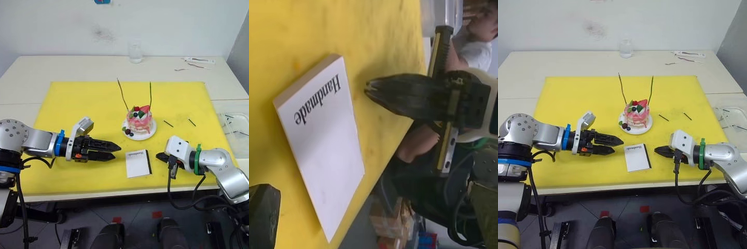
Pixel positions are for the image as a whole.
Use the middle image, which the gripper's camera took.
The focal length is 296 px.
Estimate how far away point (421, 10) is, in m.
0.410
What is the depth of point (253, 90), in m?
0.118
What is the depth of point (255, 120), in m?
0.120
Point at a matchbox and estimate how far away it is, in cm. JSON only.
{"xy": [321, 143], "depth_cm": 15.9}
